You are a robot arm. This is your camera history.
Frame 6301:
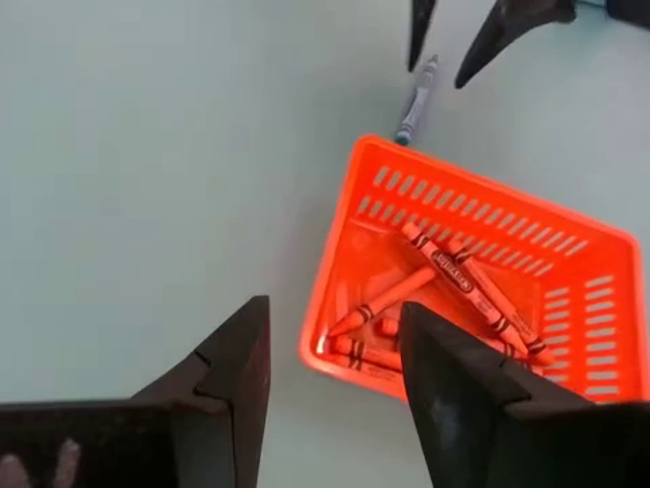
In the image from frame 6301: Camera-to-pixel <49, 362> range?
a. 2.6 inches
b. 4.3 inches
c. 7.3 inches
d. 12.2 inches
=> c. 7.3 inches
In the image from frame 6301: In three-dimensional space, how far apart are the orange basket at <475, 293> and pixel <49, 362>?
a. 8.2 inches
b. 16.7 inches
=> a. 8.2 inches
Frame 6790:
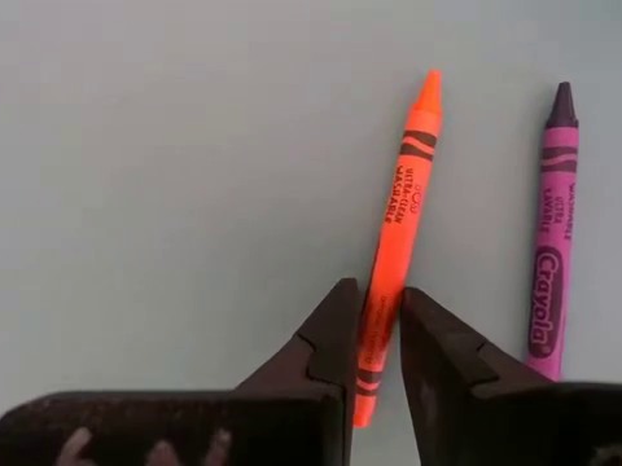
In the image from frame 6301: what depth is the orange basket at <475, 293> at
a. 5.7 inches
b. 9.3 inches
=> b. 9.3 inches
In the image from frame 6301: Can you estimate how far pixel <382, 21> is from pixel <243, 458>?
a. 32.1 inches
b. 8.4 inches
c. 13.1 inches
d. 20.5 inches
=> c. 13.1 inches
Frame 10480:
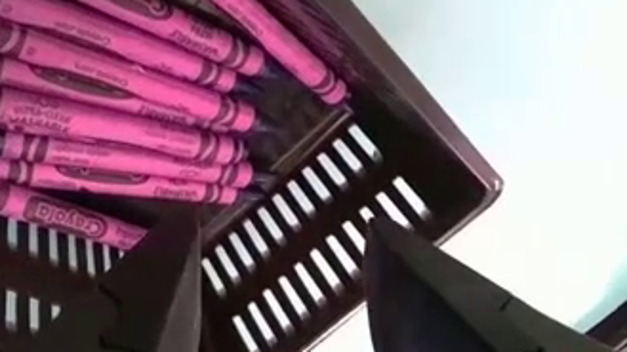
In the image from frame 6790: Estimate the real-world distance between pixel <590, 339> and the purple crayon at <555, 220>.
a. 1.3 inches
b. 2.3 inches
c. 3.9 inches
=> a. 1.3 inches
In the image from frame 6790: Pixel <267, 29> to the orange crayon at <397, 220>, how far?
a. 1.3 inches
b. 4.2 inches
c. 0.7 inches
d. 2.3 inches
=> d. 2.3 inches
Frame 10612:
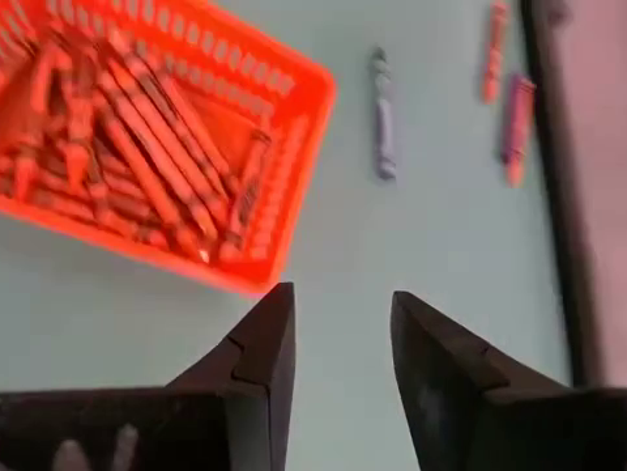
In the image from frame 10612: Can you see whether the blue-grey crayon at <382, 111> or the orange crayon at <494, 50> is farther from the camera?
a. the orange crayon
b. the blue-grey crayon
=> a. the orange crayon
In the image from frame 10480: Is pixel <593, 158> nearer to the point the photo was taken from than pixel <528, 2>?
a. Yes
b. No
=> b. No
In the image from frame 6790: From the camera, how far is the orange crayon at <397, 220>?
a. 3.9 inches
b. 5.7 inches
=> a. 3.9 inches
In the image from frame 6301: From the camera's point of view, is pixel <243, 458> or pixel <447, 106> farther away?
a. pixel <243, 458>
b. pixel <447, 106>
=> b. pixel <447, 106>
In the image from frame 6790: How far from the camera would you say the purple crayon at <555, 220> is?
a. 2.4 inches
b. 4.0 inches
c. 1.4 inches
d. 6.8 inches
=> b. 4.0 inches
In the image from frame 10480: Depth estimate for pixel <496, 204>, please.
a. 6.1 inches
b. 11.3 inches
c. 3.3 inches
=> b. 11.3 inches
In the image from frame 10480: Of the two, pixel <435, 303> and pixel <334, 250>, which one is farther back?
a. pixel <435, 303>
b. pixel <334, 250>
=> b. pixel <334, 250>
